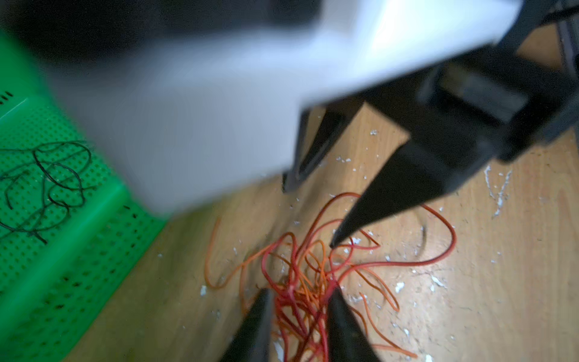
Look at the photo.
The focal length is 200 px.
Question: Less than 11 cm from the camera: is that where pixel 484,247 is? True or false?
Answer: false

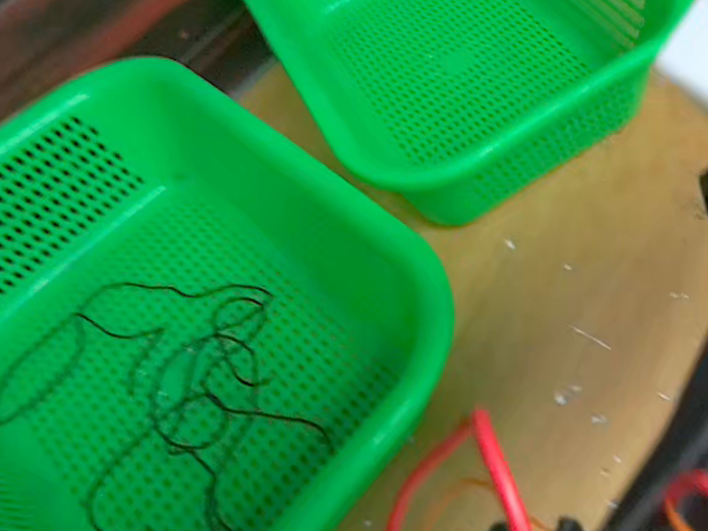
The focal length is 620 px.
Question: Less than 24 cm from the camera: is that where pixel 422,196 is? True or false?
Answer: false

